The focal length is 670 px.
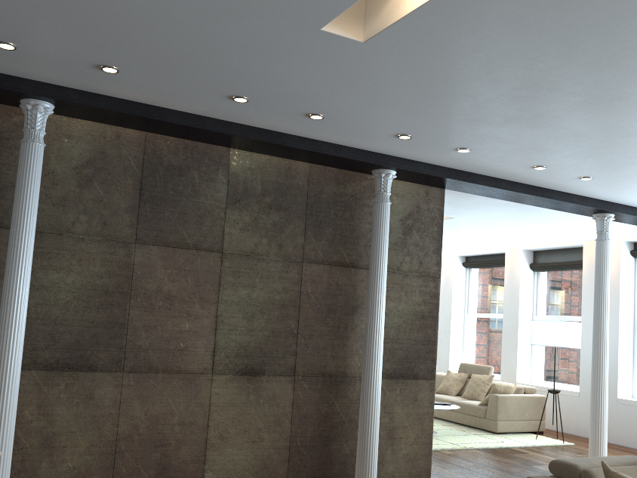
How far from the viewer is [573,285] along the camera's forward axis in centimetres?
1112

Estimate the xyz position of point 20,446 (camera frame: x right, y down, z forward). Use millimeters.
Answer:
(-2139, 1488, 4794)

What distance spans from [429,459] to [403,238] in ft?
7.08

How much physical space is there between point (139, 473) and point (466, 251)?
8771 mm

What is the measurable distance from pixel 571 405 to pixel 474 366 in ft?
5.56

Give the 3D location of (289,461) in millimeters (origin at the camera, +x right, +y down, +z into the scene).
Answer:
(-251, 1923, 5744)

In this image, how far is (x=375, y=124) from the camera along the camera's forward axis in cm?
508

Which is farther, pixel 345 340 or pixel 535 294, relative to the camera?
pixel 535 294

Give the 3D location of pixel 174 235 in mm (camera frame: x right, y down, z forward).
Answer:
(-1164, -24, 5439)

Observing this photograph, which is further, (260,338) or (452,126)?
(260,338)

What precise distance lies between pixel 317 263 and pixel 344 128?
1347 mm

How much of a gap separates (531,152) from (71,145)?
3675 mm

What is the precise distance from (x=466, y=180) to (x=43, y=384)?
4049 millimetres

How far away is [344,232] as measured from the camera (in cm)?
618

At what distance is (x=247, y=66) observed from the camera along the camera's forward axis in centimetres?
410

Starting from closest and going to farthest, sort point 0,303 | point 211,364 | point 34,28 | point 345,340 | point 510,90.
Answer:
point 34,28, point 510,90, point 0,303, point 211,364, point 345,340

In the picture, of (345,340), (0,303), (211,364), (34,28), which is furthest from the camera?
(345,340)

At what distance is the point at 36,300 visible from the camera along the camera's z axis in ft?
16.1

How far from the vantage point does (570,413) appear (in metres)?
10.4

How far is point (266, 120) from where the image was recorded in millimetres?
5178

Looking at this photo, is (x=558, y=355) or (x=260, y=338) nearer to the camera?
(x=260, y=338)

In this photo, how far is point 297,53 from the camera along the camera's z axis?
12.6 ft

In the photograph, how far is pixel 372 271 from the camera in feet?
19.7
